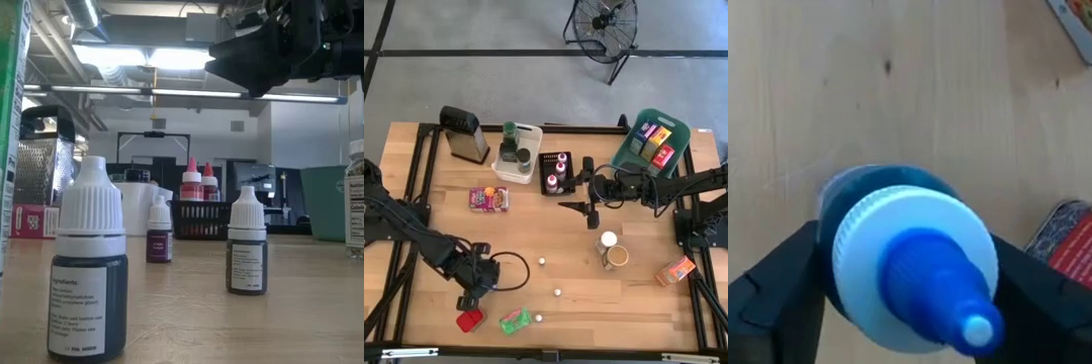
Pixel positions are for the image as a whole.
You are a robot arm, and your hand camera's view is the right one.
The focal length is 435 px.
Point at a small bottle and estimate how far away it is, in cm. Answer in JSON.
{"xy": [878, 207], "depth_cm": 7.0}
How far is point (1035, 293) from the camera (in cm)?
6.8
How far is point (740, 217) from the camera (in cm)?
16.0
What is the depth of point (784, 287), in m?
0.070
